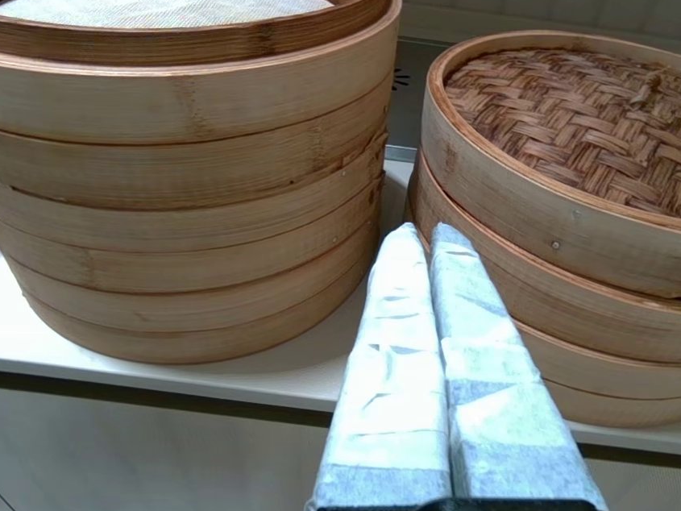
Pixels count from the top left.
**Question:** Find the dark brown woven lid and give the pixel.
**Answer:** (648,133)

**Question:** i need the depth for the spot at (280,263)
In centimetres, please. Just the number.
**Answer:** 31

